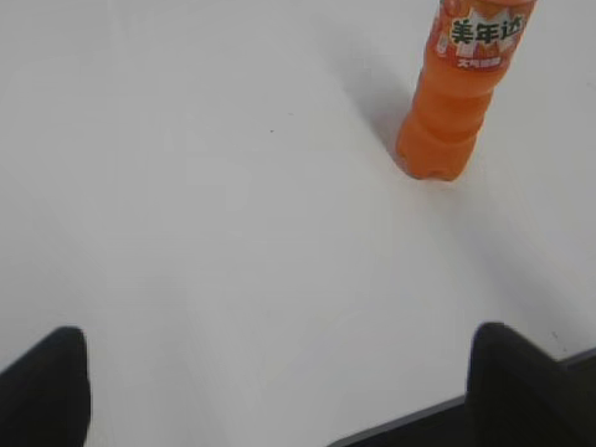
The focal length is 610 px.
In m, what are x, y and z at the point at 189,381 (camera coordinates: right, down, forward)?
(-0.064, 0.093, 0.365)

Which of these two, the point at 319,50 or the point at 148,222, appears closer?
the point at 148,222

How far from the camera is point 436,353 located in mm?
394

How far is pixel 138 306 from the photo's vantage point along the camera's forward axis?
1.297 feet

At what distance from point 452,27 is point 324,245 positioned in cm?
17.0

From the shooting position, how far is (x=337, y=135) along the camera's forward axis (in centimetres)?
52.4

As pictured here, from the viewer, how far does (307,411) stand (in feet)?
1.185

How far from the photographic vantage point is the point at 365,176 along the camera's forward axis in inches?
19.41

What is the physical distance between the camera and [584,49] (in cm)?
65.3

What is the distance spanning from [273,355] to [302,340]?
0.070ft

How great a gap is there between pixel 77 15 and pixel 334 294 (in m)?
0.413

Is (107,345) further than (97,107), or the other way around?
(97,107)

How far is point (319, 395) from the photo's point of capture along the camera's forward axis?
0.368m

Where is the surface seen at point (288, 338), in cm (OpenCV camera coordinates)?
(-0.6, 7.2, 39.0)

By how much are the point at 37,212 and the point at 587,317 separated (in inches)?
15.22

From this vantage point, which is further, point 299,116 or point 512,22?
point 299,116

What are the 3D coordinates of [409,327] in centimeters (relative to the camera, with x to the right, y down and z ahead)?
(7.1, 6.7, 40.5)

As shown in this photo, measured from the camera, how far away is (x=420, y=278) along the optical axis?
431mm

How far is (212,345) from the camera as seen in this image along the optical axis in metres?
0.382

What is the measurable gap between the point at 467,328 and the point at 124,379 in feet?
0.714

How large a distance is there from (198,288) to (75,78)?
10.21 inches
